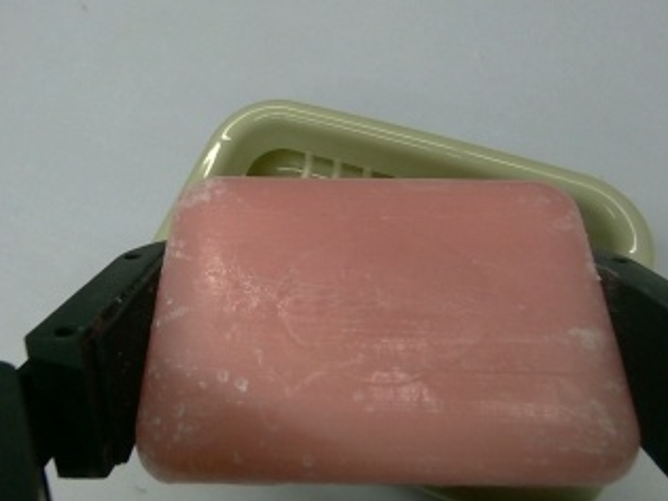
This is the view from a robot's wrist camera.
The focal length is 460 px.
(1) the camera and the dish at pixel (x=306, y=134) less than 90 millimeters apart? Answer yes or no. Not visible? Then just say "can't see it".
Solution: No.
